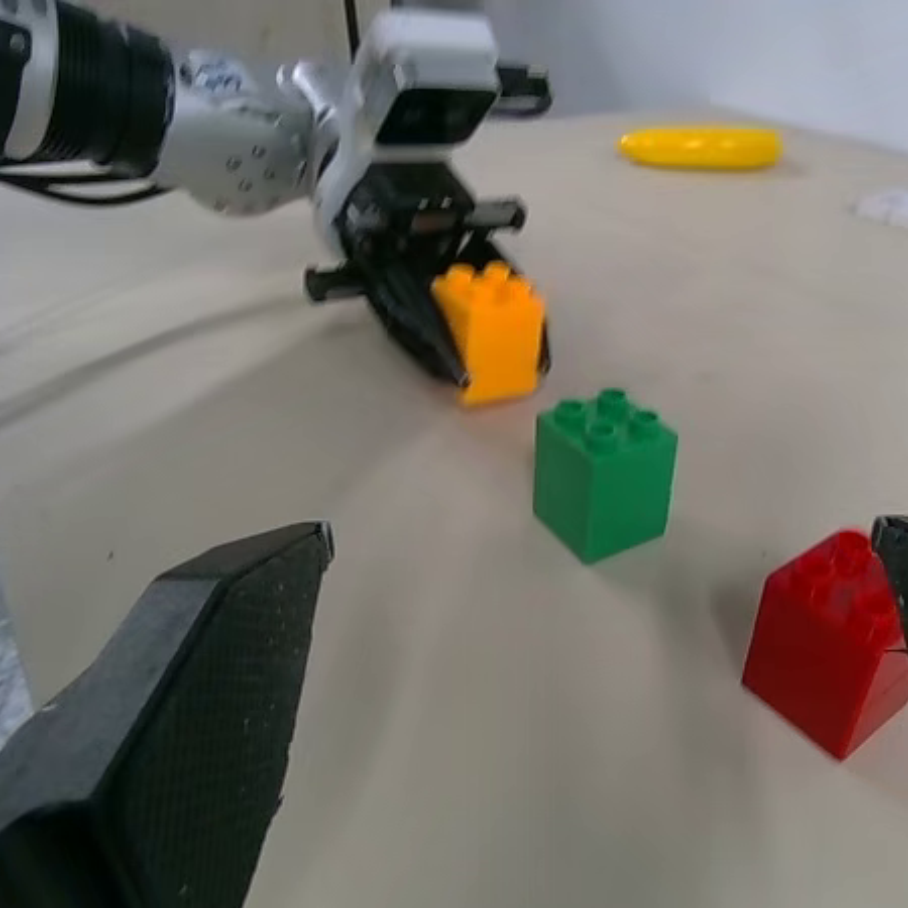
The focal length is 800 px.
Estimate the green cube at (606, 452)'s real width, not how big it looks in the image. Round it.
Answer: roughly 4 cm
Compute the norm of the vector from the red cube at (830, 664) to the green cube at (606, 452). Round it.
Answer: roughly 8 cm
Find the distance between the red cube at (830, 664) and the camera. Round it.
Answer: roughly 18 cm
